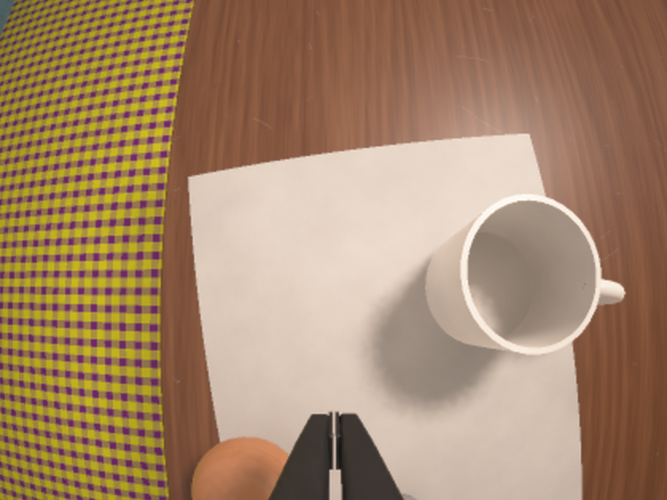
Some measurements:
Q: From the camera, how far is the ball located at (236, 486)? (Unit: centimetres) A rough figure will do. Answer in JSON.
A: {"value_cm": 19}
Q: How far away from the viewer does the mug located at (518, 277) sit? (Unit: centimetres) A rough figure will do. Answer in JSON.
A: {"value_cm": 27}
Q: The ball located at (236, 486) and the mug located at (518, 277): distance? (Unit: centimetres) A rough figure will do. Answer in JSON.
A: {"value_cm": 21}
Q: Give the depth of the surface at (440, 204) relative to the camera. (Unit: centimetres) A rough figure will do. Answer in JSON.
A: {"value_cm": 28}
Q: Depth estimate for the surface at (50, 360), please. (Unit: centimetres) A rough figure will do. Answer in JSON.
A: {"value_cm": 118}
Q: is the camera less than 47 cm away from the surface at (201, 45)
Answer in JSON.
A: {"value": true}
